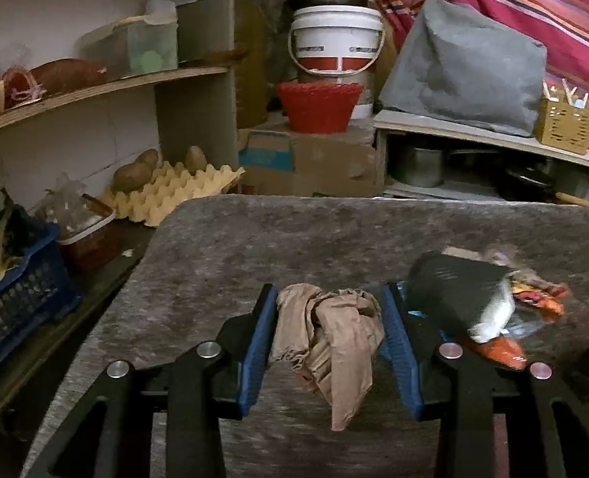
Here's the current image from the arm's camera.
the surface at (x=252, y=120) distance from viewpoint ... 811 mm
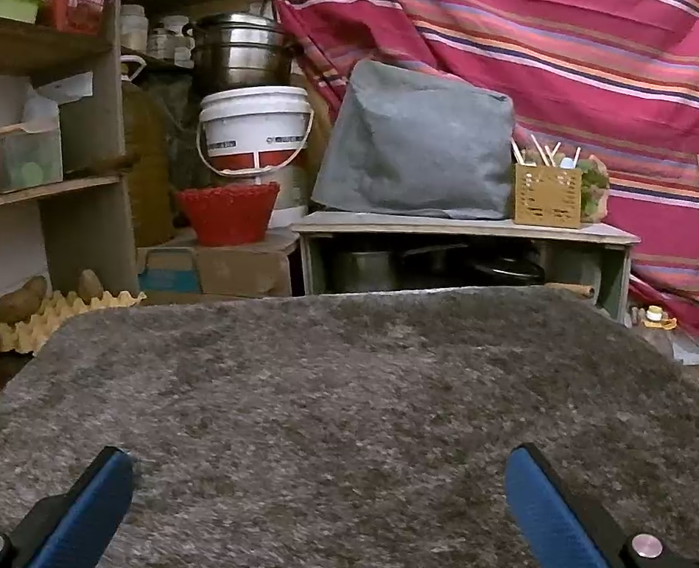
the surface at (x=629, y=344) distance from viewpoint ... 430 mm
